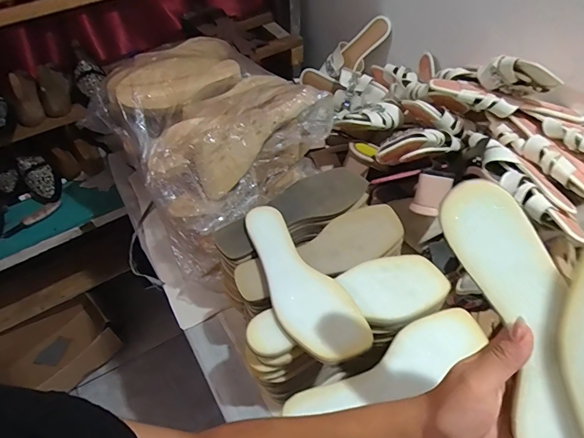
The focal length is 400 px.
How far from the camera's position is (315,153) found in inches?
33.45

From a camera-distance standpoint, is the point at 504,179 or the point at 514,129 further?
the point at 514,129

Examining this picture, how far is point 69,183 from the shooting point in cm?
112.1

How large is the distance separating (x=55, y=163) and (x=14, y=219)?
193 mm

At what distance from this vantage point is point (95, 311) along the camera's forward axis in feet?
4.96

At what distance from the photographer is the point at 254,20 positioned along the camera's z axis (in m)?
1.29

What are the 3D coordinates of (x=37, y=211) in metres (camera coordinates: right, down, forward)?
(-0.665, -0.019, 1.051)

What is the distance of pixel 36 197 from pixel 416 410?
1.13 m

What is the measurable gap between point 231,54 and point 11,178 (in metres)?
0.72

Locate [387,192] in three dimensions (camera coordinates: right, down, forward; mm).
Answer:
(185, -51, 782)

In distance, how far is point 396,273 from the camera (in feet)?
1.64

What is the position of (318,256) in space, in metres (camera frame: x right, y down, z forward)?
(0.035, 0.050, 0.536)

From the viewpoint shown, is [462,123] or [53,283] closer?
[462,123]

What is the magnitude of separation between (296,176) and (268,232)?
0.513 feet

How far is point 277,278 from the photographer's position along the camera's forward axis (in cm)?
49.9

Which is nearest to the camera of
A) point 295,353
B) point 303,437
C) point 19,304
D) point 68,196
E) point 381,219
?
point 303,437

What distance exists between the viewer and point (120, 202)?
1.06 m

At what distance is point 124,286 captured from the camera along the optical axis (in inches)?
58.01

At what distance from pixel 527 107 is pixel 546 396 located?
20.80 inches

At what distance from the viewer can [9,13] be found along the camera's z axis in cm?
78.6

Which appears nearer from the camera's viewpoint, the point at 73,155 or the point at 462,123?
the point at 462,123

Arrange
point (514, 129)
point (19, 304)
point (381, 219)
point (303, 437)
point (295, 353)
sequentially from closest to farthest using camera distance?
point (303, 437) < point (295, 353) < point (381, 219) < point (514, 129) < point (19, 304)

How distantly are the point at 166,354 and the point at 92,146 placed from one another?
755mm
